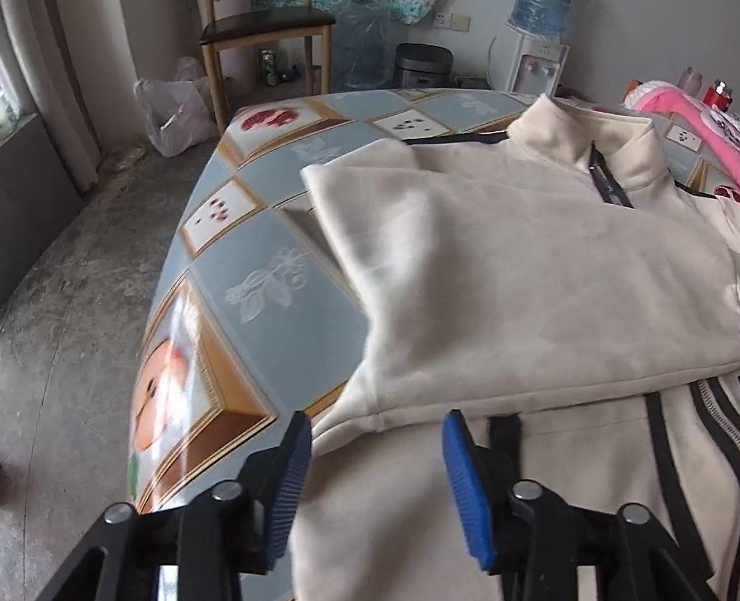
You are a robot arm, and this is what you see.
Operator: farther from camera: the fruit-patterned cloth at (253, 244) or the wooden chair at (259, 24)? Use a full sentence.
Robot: Between the fruit-patterned cloth at (253, 244) and the wooden chair at (259, 24), the more distant from the lens is the wooden chair.
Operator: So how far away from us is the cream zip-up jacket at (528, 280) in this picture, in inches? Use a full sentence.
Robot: From where the picture was taken, the cream zip-up jacket at (528, 280) is about 8.4 in away.
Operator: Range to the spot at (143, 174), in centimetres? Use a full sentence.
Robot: The spot at (143, 174) appears at a camera distance of 108.0 cm.
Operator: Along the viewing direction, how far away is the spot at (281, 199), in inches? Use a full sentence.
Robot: From the viewpoint of this photo, the spot at (281, 199) is 10.7 in away.
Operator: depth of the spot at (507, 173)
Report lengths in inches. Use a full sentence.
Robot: In this image, the depth of the spot at (507, 173) is roughly 11.8 in.
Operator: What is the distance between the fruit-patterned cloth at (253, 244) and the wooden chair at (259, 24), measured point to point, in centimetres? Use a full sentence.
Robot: The distance of the fruit-patterned cloth at (253, 244) from the wooden chair at (259, 24) is about 108.0 cm.
